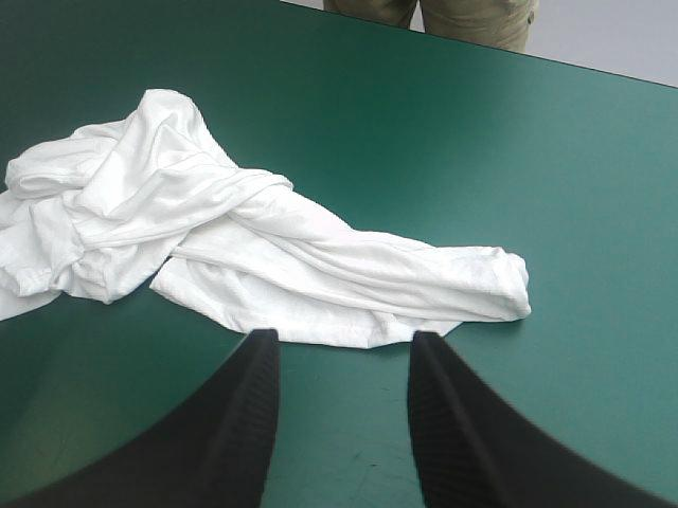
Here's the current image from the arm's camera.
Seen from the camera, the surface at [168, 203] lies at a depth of 0.509 m.
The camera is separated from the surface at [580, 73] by 0.583 m.
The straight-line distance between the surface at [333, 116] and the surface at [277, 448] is 0.345 m.
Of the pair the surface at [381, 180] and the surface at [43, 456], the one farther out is the surface at [381, 180].
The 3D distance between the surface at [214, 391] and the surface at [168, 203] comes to 0.446 m.
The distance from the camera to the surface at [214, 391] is 0.089 m.
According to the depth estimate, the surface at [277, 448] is 0.396 m from the camera.
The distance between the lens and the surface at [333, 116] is 0.579 m.
